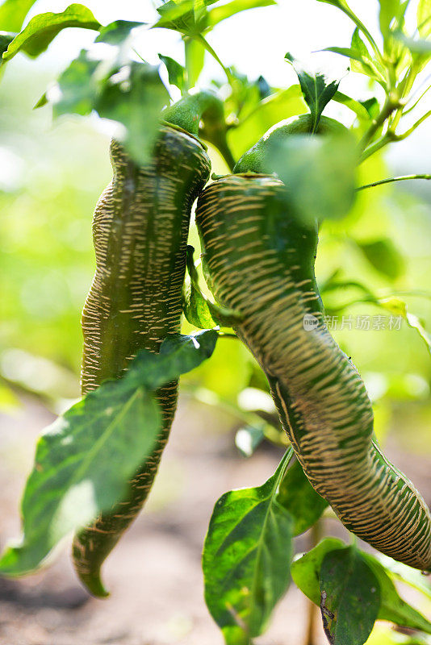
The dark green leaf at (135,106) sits 19.6 cm from the camera.
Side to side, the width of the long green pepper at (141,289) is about 2.9 cm.
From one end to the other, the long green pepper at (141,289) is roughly 16.6 cm.
